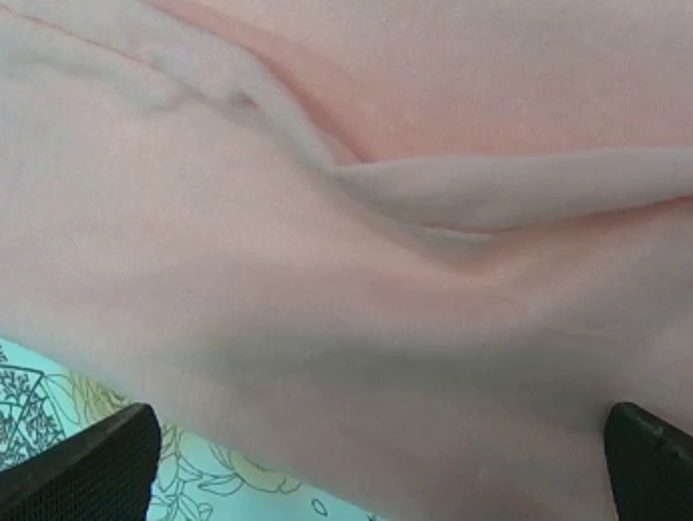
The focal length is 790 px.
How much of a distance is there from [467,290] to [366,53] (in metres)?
0.051

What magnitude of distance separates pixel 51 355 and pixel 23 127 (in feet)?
0.190

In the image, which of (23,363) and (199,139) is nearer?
(199,139)

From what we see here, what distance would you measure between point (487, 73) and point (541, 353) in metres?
0.054

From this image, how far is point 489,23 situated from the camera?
0.482 feet

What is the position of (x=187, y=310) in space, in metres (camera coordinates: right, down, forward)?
(-0.037, 0.012, 0.186)

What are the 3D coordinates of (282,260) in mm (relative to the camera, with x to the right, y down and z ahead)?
(-14, 0, 174)

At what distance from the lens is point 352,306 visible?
16.6 cm

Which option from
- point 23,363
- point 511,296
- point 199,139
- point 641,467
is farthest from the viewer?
point 23,363

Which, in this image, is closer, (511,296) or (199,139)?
(511,296)

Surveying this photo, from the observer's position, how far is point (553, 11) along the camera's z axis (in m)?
0.141

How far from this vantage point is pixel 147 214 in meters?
0.188

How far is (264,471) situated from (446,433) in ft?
0.160

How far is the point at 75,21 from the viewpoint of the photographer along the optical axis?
0.186m

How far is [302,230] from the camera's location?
172 mm

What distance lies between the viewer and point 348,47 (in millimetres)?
161

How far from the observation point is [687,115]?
0.443ft

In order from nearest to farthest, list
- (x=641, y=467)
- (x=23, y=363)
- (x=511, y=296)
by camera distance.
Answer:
(x=641, y=467)
(x=511, y=296)
(x=23, y=363)

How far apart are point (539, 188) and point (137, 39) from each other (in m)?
0.094

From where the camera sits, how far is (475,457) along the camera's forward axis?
0.537ft

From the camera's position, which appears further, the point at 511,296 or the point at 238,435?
the point at 238,435

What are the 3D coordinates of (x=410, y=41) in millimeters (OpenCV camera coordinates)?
(13, -42, 155)

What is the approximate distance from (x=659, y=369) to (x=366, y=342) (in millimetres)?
59
